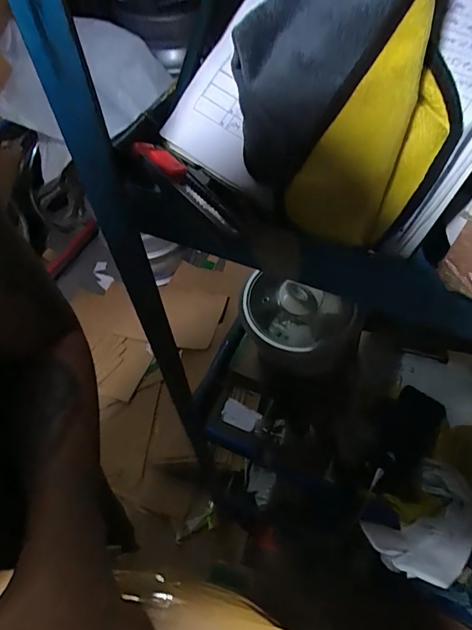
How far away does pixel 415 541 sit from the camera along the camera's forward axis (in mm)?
666

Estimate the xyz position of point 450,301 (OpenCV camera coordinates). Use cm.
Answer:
(13.6, -0.8, 26.9)

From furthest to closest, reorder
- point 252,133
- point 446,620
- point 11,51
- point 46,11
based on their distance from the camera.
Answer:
point 11,51 → point 446,620 → point 252,133 → point 46,11

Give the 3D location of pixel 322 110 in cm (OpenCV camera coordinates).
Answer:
(5.8, -13.6, 28.4)

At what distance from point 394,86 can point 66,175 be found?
204.0 centimetres

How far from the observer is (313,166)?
0.30 metres

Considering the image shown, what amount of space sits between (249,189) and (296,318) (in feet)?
1.63

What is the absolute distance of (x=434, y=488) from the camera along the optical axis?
709mm

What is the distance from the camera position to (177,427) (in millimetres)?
1519

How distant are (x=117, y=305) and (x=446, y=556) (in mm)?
1698

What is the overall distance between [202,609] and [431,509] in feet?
1.80

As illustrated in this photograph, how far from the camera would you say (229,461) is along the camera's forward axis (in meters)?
1.18

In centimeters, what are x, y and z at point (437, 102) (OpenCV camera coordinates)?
(12.7, -13.4, 26.9)

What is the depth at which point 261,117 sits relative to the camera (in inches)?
12.79

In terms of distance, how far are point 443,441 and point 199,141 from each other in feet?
2.19

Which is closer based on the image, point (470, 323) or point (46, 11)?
point (46, 11)

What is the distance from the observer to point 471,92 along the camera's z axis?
27.9 centimetres

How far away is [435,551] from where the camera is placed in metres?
0.65

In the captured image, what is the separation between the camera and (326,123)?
28.5cm

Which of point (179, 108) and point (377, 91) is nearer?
point (377, 91)

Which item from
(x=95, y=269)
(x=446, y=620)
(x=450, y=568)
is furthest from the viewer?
(x=95, y=269)

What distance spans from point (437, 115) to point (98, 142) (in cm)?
23.0

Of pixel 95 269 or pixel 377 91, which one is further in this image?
pixel 95 269
